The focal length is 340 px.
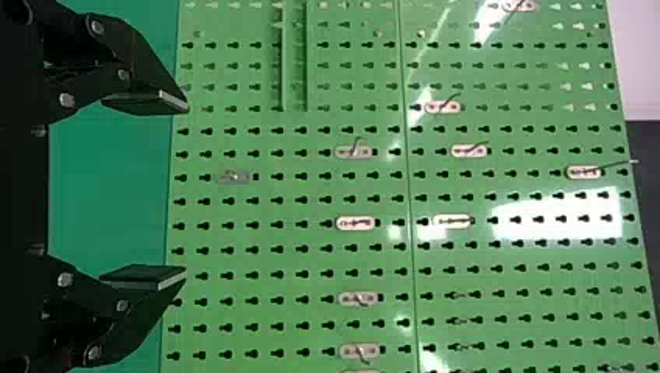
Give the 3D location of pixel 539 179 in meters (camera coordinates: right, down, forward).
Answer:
(0.503, -0.022, 0.798)

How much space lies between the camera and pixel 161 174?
0.771 metres

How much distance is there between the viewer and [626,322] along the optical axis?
2.478 feet

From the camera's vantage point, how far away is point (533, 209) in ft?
2.585

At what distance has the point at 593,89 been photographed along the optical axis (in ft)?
2.743

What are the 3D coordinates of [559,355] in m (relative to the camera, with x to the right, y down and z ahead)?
(0.519, 0.375, 0.750)

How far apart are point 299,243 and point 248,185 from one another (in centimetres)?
17.7

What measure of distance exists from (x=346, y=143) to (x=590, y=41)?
0.687 meters

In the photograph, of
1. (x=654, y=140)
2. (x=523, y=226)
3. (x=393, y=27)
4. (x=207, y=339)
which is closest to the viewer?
(x=207, y=339)

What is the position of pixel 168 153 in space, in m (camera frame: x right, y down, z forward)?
(-0.374, -0.083, 0.781)

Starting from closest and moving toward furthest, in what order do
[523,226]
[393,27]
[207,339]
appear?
[207,339] < [523,226] < [393,27]

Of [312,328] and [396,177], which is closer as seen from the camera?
[312,328]

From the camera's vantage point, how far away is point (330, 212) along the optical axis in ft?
2.522

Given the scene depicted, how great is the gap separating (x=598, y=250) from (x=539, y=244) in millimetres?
131

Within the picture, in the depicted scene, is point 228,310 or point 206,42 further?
point 206,42

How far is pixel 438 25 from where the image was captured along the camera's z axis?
841 mm

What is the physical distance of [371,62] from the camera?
0.825 m

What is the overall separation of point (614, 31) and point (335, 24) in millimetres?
895

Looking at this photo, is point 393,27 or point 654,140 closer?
point 393,27

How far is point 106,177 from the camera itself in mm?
754

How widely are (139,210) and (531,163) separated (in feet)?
3.023

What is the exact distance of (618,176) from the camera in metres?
0.807

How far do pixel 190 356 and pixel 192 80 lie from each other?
0.633m
